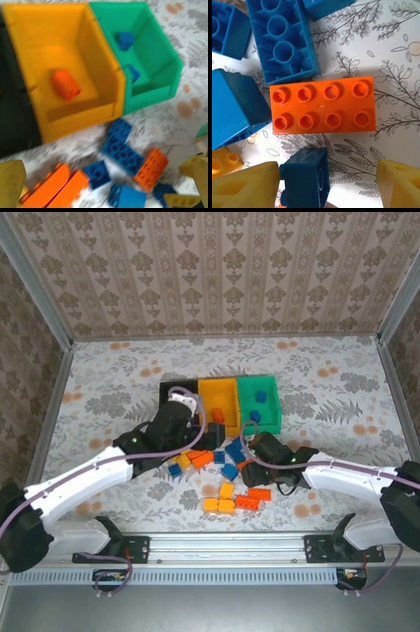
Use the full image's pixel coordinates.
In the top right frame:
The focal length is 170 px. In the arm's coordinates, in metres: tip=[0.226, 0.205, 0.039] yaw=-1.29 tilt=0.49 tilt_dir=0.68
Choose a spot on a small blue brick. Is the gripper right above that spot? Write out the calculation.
Small blue brick: at (304, 175)
Spot straight below the gripper: (335, 154)
Offset right in the picture ≈ -0.012 m
Offset up in the picture ≈ -0.003 m
Picture right, in the arm's axes = (cos(yaw), sin(yaw)) = (cos(-1.29), sin(-1.29)) = (0.277, -0.961)
Picture up, in the arm's axes = (-sin(yaw), cos(yaw)) = (0.961, 0.277)
Move = offset right · picture right + offset up · picture up = -0.012 · (0.277, -0.961) + (-0.003) · (0.961, 0.277) = (-0.006, 0.011) m
Target = tip + move = (0.226, 0.205) + (-0.006, 0.011) = (0.220, 0.216) m
Distance to move = √((-0.006)² + 0.011²) = 0.013 m
Lined up (within 0.02 m)? 0.013 < 0.02, so yes
